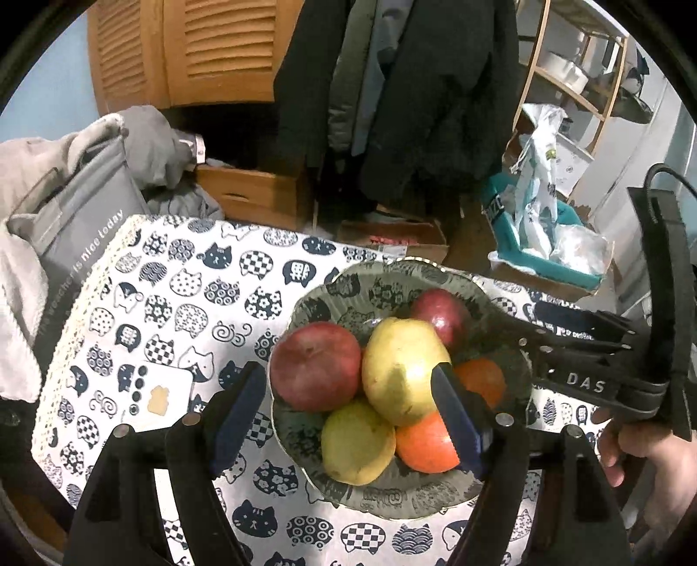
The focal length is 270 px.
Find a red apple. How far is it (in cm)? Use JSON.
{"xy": [316, 362], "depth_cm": 17.9}
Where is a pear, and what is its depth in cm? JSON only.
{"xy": [405, 348], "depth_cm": 16.9}
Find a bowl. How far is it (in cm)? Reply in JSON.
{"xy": [371, 291], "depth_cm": 29.8}
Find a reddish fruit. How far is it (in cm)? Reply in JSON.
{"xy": [424, 445], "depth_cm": 18.0}
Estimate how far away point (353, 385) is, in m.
0.188
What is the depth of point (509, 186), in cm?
54.5
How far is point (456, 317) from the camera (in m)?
0.230
